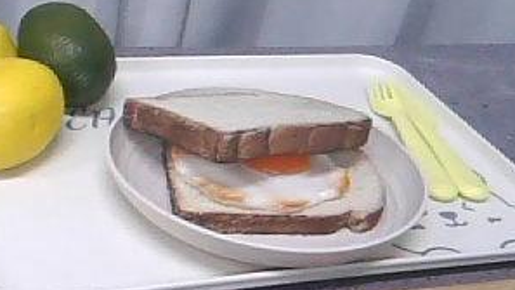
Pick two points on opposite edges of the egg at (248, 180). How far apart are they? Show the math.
Real span ≈ 10.3 cm
Opposite edges: (183, 177), (349, 186)
Apparent span = √((349 - 183)² + (186 - 177)²) = 166 px
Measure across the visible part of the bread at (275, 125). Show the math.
Real span ≈ 15.1 cm
Opposite edges: (127, 125), (370, 125)
Apparent span = 370 - 127 = 243 px
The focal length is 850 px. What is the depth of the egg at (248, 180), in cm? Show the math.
Distance = focal length × real span / apparent span = 850 × 10.3 / 166 = 52.7 cm
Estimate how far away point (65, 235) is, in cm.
48.4
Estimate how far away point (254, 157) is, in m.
0.514
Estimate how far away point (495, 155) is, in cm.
61.5
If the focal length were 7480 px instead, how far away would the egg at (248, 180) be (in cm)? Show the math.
Distance = focal length × real span / apparent span = 7480 × 10.3 / 166 = 464.1 cm
